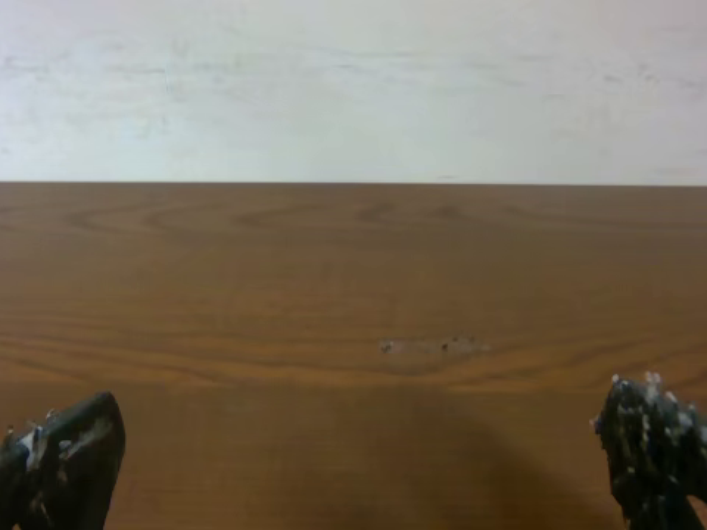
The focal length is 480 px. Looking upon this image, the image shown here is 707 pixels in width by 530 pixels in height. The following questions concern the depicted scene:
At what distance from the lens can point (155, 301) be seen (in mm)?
403

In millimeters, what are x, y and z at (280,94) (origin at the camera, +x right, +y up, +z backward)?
(-85, 199, -556)

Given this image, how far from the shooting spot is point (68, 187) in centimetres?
60.7

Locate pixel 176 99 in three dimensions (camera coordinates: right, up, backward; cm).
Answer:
(-21.1, 19.7, -56.3)

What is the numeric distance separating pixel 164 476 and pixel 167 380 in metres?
0.07

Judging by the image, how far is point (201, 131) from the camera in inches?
22.91

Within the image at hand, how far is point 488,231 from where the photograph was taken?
505mm

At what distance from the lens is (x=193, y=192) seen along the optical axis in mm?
592

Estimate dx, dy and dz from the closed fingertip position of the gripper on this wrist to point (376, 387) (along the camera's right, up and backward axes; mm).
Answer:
(16, -48, -226)

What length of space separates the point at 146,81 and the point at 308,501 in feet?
1.65

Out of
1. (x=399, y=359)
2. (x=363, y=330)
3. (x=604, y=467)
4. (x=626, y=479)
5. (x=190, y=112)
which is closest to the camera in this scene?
(x=626, y=479)

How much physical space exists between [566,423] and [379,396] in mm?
117

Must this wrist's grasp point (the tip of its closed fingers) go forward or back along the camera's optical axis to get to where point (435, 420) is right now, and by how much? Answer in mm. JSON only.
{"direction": "forward", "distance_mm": 203}

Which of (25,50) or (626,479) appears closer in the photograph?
(626,479)

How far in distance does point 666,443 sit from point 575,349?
11.76 inches

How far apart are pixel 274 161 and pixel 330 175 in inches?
2.85

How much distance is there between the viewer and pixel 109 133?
0.58 meters

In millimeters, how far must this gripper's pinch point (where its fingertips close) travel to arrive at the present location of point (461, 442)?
212

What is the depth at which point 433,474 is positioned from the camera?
0.27 m

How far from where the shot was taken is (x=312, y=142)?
0.58m

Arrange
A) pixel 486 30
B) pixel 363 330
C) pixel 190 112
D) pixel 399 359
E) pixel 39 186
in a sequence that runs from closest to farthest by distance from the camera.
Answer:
pixel 399 359
pixel 363 330
pixel 486 30
pixel 190 112
pixel 39 186

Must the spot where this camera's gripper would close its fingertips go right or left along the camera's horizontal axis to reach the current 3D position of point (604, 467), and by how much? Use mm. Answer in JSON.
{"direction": "right", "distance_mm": 143}

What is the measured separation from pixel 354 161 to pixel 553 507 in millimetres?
443

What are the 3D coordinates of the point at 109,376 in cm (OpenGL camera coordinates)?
(-17.0, -7.7, -33.0)

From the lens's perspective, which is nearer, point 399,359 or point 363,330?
point 399,359

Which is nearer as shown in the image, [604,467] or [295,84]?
[604,467]

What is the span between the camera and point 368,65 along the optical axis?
0.54 metres
